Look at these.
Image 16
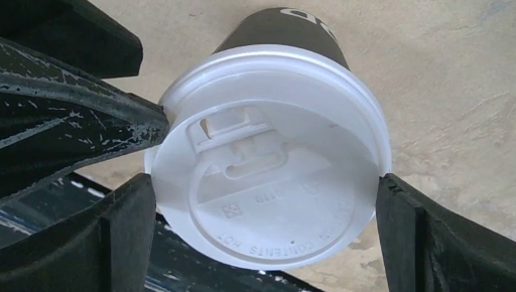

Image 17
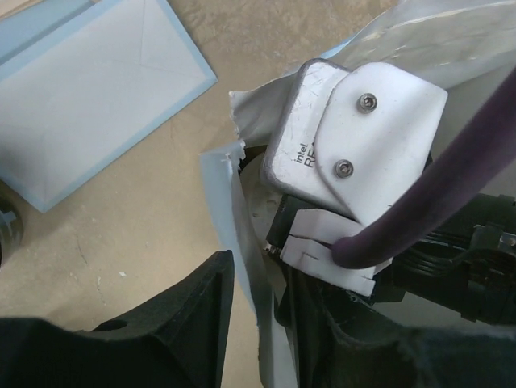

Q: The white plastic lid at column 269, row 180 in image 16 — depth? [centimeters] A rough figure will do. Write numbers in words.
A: fifteen centimetres
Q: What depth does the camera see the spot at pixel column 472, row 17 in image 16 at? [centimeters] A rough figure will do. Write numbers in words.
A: twenty-three centimetres
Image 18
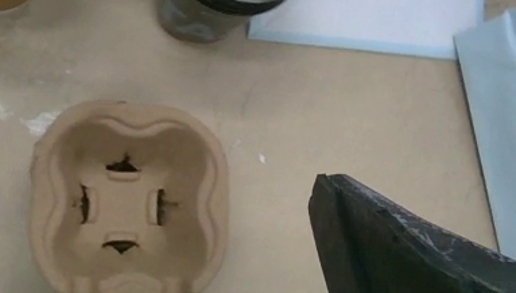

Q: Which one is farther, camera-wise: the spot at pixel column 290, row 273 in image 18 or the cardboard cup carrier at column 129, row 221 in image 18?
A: the spot at pixel column 290, row 273 in image 18
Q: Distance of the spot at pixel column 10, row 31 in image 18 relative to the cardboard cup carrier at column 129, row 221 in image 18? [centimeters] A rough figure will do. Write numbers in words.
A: sixteen centimetres
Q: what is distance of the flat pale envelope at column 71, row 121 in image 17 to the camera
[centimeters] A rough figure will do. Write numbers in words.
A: thirty-two centimetres
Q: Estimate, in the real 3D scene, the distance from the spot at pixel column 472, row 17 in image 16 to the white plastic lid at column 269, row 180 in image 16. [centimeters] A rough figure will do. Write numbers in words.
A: sixteen centimetres
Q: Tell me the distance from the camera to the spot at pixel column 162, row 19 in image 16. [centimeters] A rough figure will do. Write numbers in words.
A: twenty-four centimetres
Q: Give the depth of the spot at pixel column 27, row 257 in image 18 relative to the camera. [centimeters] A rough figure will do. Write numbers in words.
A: thirty-five centimetres
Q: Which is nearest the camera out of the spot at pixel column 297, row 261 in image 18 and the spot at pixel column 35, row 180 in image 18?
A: the spot at pixel column 35, row 180 in image 18
